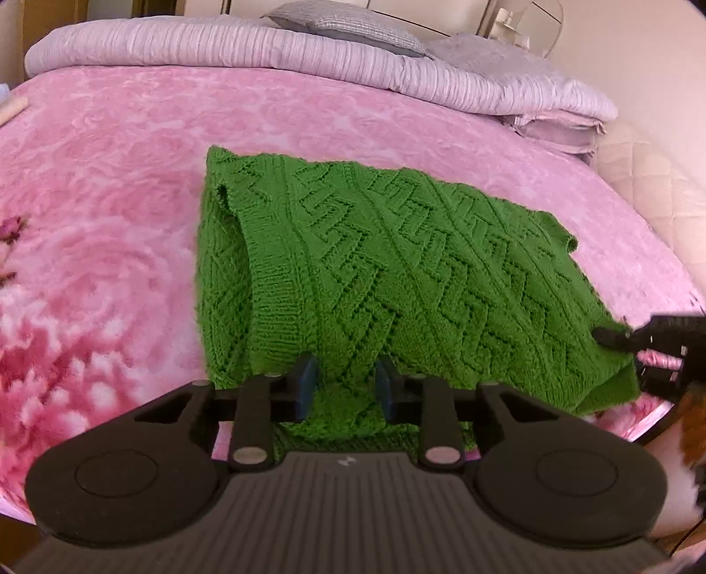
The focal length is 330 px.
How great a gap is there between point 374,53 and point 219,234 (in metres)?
0.712

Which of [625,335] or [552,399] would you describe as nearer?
[552,399]

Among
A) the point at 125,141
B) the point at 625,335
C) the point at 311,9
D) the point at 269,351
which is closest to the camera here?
the point at 269,351

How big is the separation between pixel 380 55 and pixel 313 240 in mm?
706

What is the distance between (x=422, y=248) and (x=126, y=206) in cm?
24.7

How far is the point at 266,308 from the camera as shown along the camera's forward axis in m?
0.174

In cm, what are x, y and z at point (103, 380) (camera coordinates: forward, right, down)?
(13.5, -12.9, 5.1)

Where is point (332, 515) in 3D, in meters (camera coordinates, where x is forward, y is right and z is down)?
(0.045, -0.002, 0.039)

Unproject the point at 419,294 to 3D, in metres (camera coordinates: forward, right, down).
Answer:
(0.204, 0.046, 0.006)

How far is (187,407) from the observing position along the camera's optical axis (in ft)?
0.248

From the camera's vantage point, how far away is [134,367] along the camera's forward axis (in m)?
0.146

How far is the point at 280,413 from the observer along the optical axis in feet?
0.304

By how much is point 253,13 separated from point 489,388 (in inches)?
82.87

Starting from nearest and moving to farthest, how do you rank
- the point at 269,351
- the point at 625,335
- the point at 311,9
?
the point at 269,351, the point at 625,335, the point at 311,9

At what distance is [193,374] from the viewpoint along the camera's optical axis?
15.6 cm

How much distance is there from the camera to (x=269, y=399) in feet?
0.283

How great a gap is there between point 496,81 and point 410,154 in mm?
549

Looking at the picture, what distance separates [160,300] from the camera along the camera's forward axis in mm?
180

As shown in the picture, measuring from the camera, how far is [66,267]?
0.562 ft

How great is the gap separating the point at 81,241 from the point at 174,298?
0.352 feet

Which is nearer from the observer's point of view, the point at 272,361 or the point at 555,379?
the point at 272,361

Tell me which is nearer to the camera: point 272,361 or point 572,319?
point 272,361

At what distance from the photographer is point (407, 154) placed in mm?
471
